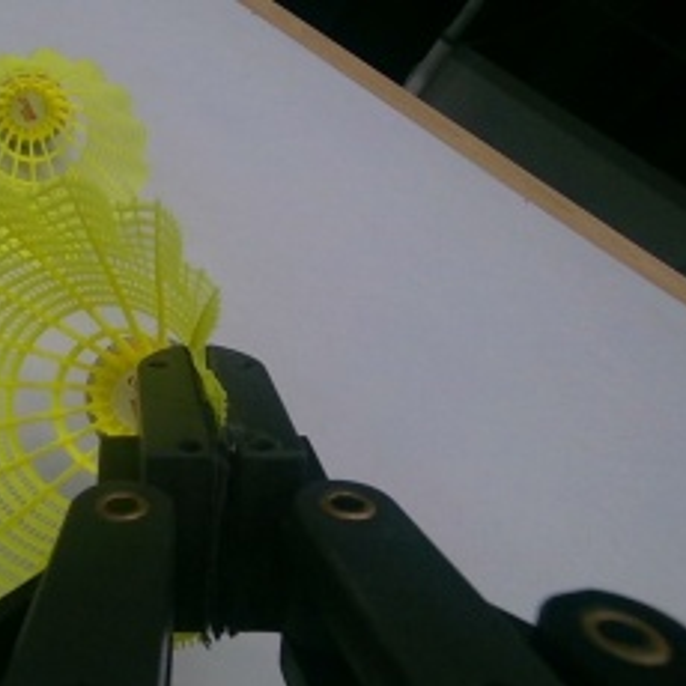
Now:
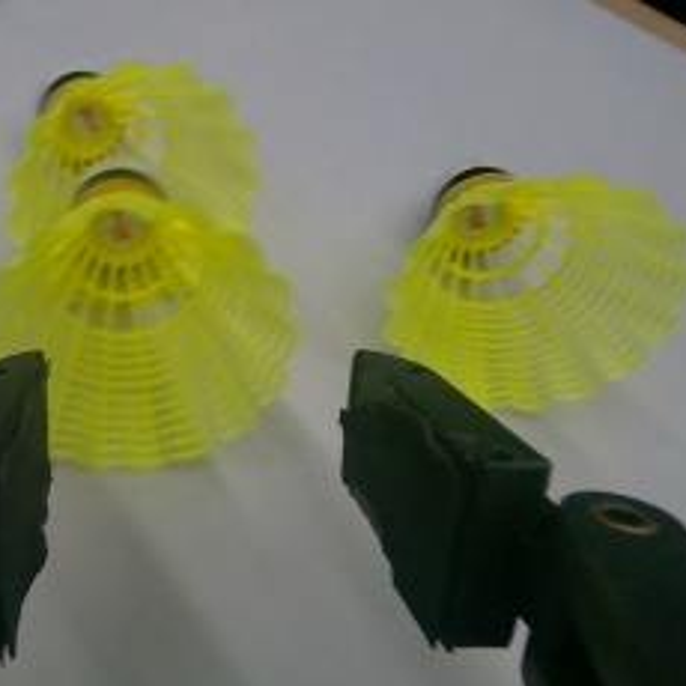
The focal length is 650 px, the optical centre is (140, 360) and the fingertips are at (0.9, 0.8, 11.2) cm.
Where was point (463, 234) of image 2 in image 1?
[20, 125]
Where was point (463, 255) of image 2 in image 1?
[20, 143]
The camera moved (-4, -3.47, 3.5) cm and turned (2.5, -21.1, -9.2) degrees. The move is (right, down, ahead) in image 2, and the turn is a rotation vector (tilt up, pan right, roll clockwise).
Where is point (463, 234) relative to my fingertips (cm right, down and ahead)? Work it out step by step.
In image 1: (20, 125)
Lens distortion: small
Corrected for the turn = (20, 125) rotated by (-2.5, 21.1, 9.2) degrees = (298, 158)
Shift in x = 298 − 463 = -165 px
Pixels from centre = 298 − 140 = 158 px
Depth = (focal length × move right − pixels from centre × move ahead) ÷ shift = (650 × (-4) − 158 × 3.5) ÷ (-165) = (-2600 − 553) ÷ (-165) = -3153 ÷ (-165) = 19.1 cm
Right of the camera = (x − centre x) × depth ÷ focal length = (463 − 140) × 19.1 ÷ 650 = 9.5 cm
Down from the camera = (y − centre y) × depth ÷ focal length = (234 − 360) × 19.1 ÷ 650 = -3.7 cm
From the fingertips = (right, down, depth) − fingertips = (9.5, -3.7, 19.1) − (0.9, 0.8, 11.2) = (8.6, -4.5, 7.9) cm
If I closed now, would that point be between the fingertips? no
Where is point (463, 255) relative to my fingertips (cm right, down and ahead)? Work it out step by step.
In image 1: (20, 143)
Lens distortion: small
Corrected for the turn = (20, 143) rotated by (-2.5, 21.1, 9.2) degrees = (295, 175)
Shift in x = 295 − 463 = -168 px
Pixels from centre = 295 − 140 = 155 px
Depth = (focal length × move right − pixels from centre × move ahead) ÷ shift = (650 × (-4) − 155 × 3.5) ÷ (-168) = (-2600 − 542.5) ÷ (-168) = -3142.5 ÷ (-168) = 18.7 cm
Right of the camera = (x − centre x) × depth ÷ focal length = (463 − 140) × 18.7 ÷ 650 = 9.3 cm
Down from the camera = (y − centre y) × depth ÷ focal length = (255 − 360) × 18.7 ÷ 650 = -3.0 cm
From the fingertips = (right, down, depth) − fingertips = (9.3, -3.0, 18.7) − (0.9, 0.8, 11.2) = (8.4, -3.8, 7.5) cm
If I closed now, would that point be between the fingertips? no
